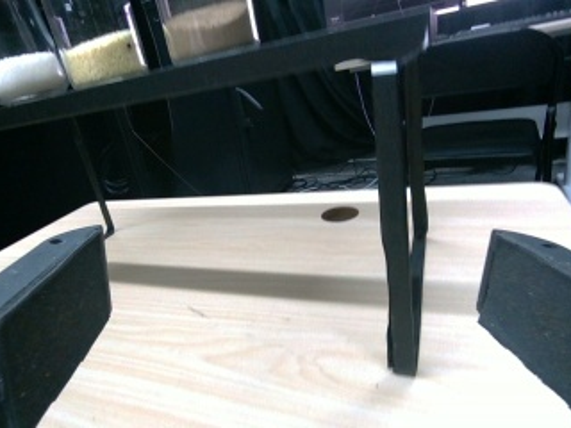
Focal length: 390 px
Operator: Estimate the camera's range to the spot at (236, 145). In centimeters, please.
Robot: ~185.6 cm.
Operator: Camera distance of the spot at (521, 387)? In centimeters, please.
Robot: ~24.5 cm.
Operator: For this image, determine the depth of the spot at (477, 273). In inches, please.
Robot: ~14.0 in.
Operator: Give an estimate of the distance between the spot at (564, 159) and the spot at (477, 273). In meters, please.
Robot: ~1.843 m.
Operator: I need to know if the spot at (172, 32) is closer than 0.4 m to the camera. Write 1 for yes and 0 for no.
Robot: 1
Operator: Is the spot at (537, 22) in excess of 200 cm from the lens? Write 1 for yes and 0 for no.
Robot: 0
